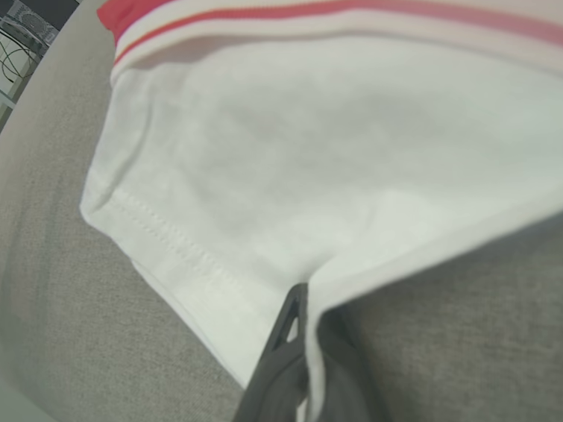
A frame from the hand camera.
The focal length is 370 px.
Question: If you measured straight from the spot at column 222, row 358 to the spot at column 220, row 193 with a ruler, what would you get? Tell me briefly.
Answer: They're about 4.8 centimetres apart.

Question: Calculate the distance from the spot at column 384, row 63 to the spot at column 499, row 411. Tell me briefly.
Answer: Straight line: 6.9 centimetres.

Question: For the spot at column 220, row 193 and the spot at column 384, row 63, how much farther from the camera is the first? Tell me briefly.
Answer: 3.0 centimetres behind.

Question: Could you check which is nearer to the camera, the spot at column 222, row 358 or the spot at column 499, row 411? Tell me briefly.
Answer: The spot at column 499, row 411, it seems.

